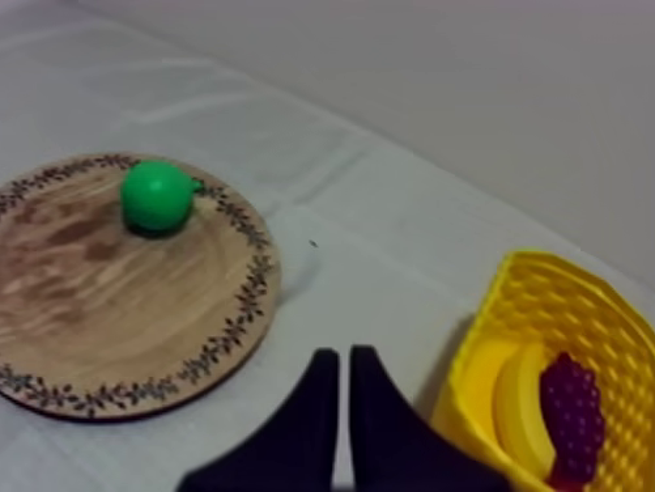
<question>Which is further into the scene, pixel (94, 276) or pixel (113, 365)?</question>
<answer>pixel (94, 276)</answer>
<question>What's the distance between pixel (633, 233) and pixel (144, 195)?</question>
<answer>579 mm</answer>
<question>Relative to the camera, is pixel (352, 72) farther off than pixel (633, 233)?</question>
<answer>yes</answer>
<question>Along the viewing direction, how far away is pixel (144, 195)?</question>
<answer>424 mm</answer>
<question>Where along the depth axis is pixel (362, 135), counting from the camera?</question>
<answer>676 mm</answer>
